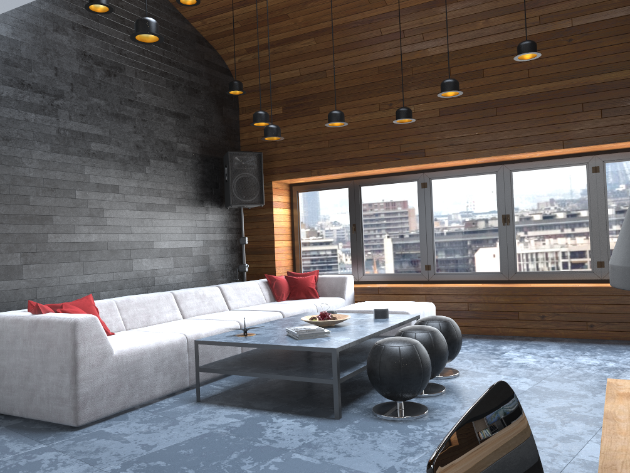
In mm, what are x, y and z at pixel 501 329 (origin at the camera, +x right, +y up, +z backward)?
(2030, -1015, -6058)

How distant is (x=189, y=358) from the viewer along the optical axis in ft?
13.9

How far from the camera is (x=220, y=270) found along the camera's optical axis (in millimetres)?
7247

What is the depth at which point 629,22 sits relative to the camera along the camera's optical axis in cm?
545

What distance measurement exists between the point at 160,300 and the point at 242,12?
366 cm

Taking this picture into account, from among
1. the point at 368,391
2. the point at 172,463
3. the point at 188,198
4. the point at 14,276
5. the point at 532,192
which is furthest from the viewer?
the point at 188,198

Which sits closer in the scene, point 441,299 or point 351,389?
point 351,389

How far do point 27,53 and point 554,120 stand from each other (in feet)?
16.9

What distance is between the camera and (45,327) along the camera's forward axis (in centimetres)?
349

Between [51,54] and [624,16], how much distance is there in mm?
5546

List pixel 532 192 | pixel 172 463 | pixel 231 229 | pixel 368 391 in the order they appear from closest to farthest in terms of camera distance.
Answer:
pixel 172 463
pixel 368 391
pixel 532 192
pixel 231 229

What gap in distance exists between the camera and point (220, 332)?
4568 millimetres

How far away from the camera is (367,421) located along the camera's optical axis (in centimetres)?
331

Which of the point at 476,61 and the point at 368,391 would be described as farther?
the point at 476,61

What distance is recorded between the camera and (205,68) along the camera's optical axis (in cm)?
715

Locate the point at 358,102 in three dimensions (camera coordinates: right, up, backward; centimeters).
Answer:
(54, 166, -687)

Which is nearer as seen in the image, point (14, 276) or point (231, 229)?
point (14, 276)

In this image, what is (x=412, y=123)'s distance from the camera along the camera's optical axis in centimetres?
653

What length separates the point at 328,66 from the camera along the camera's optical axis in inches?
277

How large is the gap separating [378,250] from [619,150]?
9.77 feet

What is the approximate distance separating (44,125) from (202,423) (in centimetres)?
327

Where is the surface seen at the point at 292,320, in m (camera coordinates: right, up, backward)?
(-0.19, -0.72, -4.73)

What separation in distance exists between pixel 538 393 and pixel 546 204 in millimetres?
3085
